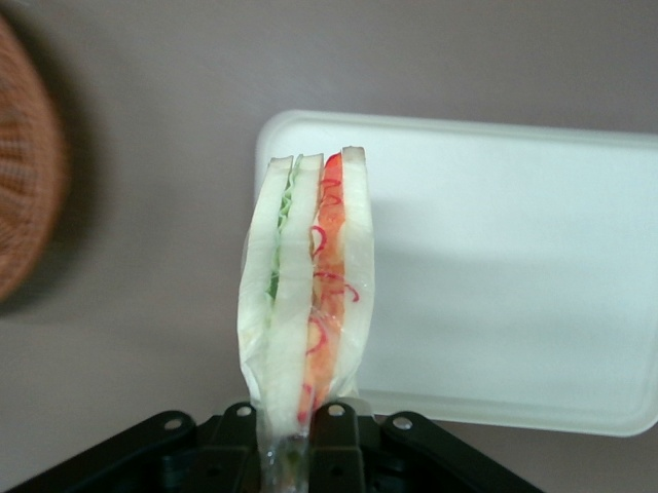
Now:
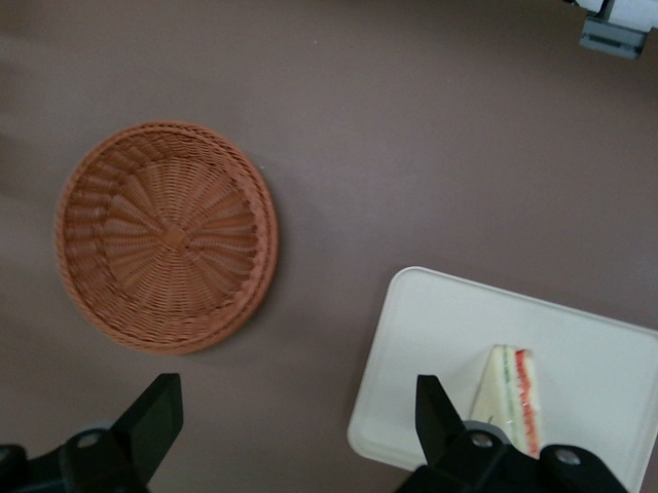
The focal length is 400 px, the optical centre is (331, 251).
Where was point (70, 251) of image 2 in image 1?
out of view
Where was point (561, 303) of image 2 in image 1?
[530, 130]
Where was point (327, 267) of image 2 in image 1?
[164, 148]
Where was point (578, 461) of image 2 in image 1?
on the gripper
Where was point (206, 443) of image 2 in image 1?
[72, 427]
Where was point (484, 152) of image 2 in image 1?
out of view
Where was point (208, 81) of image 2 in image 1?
out of view
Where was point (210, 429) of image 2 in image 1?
[72, 409]
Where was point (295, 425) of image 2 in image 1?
[182, 382]
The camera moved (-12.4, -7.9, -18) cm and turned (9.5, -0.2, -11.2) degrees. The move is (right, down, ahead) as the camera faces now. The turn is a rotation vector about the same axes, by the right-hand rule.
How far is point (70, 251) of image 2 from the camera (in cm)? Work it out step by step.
Match in image 1: out of view, so can't triangulate
Estimated depth ≈ 51.6 cm
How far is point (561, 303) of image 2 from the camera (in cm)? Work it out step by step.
Match in image 1: (530, 130)
Lens distortion: small
Corrected for the turn = (530, 130) rotated by (-9.5, 0.2, 11.2) degrees = (539, 238)
Shift in y = 238 − 303 = -65 px
Pixels from centre = 238 − 251 = -13 px
Depth = (focal length × move down − pixels from centre × move ahead) / shift = (400 × (-7.9) − (-13) × (-18)) / (-65) = (-3160 − 234) / (-65) = -3394 / (-65) = 52.2 cm
